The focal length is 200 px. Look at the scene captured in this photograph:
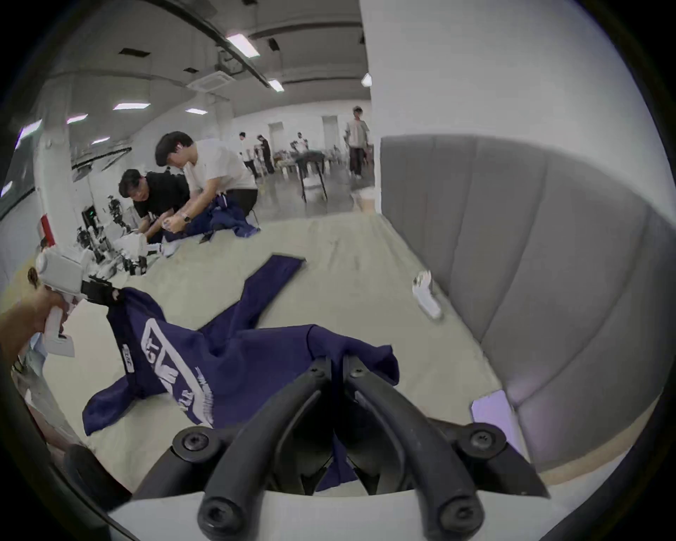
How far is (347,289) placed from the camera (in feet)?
1.724

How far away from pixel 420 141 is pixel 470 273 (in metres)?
0.381

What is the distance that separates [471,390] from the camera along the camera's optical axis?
272mm

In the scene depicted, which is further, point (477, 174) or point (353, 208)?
point (353, 208)

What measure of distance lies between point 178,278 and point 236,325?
0.452 m

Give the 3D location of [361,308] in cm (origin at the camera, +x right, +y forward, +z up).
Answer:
(5.5, 46.9, -8.8)

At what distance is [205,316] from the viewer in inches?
18.02

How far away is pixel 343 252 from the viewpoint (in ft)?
2.238

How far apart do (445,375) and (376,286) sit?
0.285 metres

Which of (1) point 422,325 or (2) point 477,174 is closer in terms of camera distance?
(2) point 477,174

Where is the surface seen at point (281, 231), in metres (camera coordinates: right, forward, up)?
(-0.258, 0.875, 0.179)

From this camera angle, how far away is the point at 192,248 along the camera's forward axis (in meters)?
0.830

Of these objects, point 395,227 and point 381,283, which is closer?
point 381,283

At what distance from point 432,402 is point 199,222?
139.9 cm

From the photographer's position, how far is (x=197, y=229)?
3.403 feet

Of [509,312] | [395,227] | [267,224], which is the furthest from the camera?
[267,224]

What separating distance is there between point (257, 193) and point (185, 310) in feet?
3.390

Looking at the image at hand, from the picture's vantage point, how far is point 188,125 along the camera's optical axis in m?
5.391

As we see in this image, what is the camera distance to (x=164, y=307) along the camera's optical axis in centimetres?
48.4

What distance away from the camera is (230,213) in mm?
1020

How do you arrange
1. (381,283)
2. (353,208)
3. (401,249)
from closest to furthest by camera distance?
(381,283) → (401,249) → (353,208)

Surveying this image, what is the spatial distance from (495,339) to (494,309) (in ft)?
0.189

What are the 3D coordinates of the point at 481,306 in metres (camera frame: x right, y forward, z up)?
(0.287, 0.330, -0.070)
